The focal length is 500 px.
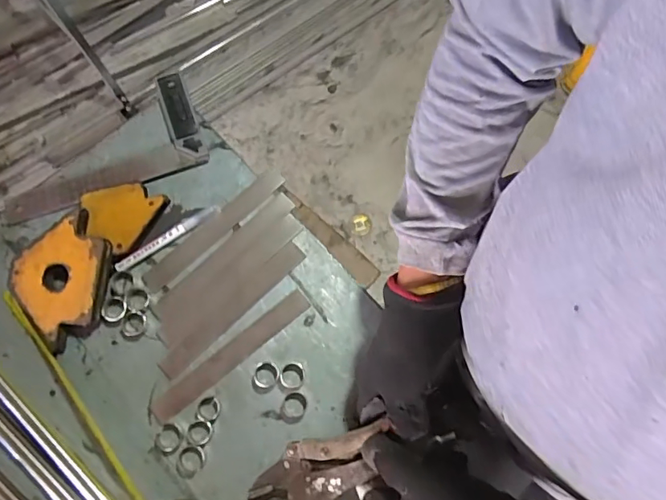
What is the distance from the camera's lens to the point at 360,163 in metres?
1.589

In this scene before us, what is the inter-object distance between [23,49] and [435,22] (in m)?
1.420

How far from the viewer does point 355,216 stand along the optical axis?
1533 millimetres

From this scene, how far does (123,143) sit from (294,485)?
423 mm

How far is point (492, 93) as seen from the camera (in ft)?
1.241

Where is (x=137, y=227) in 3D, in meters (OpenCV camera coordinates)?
(-0.217, -0.025, 0.553)

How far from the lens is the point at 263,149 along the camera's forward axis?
1553mm

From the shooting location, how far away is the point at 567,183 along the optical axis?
0.913ft

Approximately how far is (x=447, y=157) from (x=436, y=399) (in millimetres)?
212

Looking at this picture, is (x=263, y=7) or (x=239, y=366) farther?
(x=263, y=7)

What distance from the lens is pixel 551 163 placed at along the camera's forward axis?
0.315 meters

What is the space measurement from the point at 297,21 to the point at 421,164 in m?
1.546

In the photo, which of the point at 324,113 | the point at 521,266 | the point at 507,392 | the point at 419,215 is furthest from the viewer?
the point at 324,113

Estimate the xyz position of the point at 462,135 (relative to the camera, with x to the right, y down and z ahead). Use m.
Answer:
(0.102, -0.090, 0.392)

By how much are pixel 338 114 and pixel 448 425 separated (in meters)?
1.338

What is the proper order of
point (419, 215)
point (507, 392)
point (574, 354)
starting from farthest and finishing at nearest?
point (419, 215) > point (507, 392) > point (574, 354)

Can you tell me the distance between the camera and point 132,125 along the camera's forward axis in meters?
0.590

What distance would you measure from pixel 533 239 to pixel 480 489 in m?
0.220

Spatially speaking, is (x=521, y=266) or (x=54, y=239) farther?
(x=54, y=239)

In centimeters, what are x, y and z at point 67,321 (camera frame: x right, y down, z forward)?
(-27.5, 7.4, 51.5)

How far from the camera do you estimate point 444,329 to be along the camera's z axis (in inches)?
16.42

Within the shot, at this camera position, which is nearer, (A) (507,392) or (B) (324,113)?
(A) (507,392)

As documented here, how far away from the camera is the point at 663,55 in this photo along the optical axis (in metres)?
0.210
